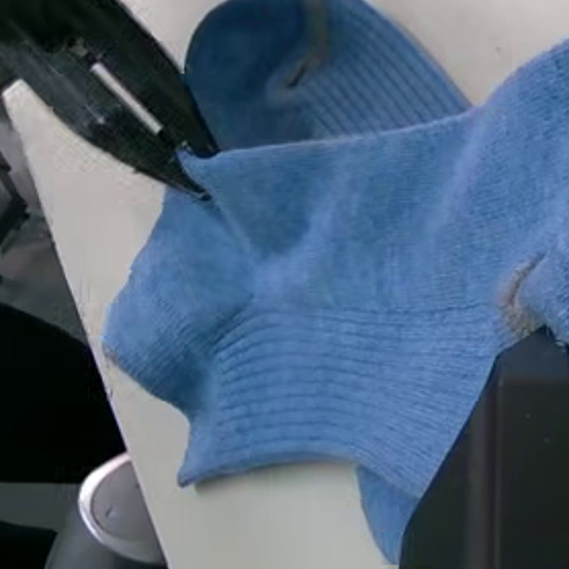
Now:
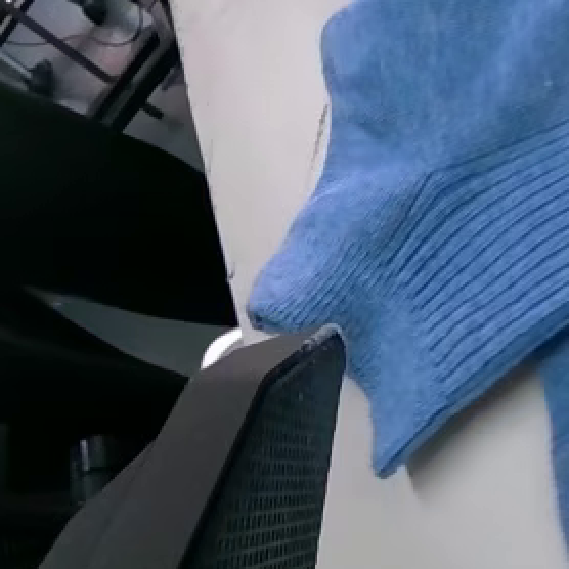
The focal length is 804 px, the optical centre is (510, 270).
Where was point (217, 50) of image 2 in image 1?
[83, 218]
